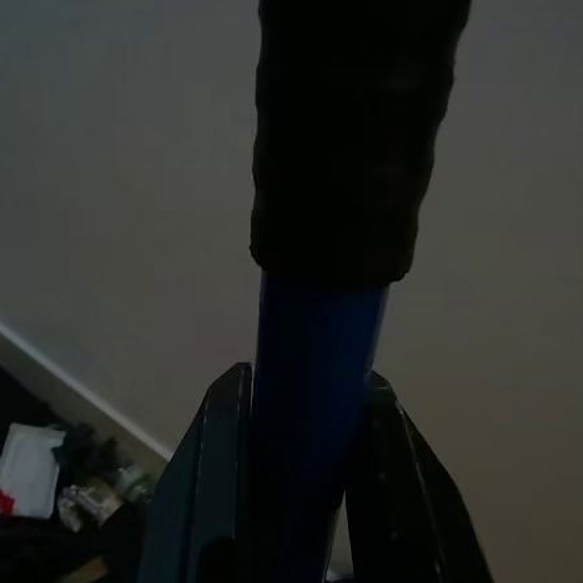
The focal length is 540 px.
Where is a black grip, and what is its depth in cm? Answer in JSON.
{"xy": [318, 62], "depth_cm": 5.7}
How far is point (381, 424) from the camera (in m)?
0.080
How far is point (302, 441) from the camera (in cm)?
7.7
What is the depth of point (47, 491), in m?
0.899
